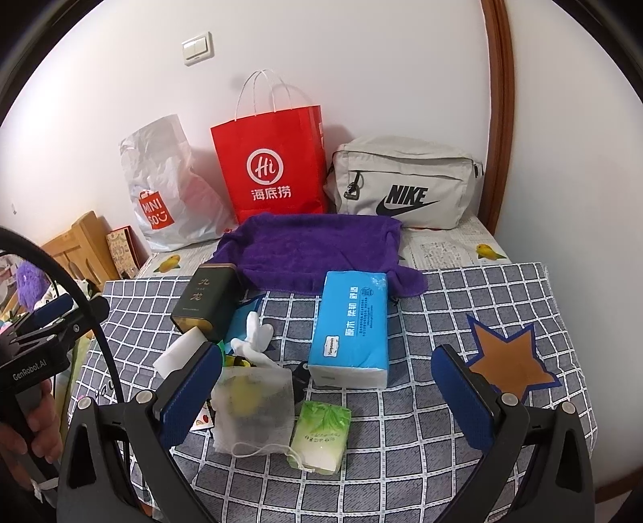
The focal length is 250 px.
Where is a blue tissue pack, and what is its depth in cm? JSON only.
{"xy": [349, 349], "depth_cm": 26.1}
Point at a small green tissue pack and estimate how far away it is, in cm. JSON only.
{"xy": [322, 425], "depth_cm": 22.3}
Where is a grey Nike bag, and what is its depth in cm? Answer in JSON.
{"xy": [418, 182], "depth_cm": 48.7}
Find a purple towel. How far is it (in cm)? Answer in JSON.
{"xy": [286, 253], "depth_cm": 49.9}
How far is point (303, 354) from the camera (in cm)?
32.6
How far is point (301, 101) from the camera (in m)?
0.517
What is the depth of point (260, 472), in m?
0.204
